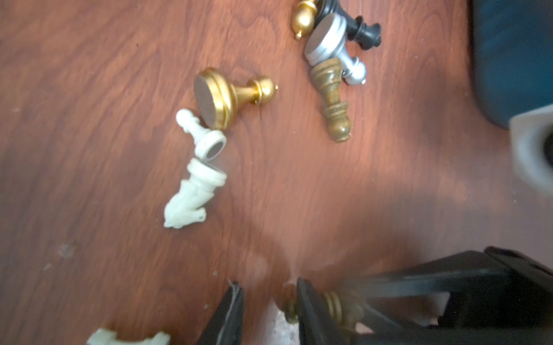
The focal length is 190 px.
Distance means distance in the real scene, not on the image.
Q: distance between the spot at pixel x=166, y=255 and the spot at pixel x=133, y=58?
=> About 86 mm.
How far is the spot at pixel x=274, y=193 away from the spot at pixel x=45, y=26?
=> About 118 mm.
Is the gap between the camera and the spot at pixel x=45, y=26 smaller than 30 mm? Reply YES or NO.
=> NO.
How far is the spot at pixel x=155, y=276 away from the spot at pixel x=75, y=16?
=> About 111 mm.
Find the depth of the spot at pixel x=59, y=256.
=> About 76 mm.
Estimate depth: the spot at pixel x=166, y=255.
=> About 87 mm.
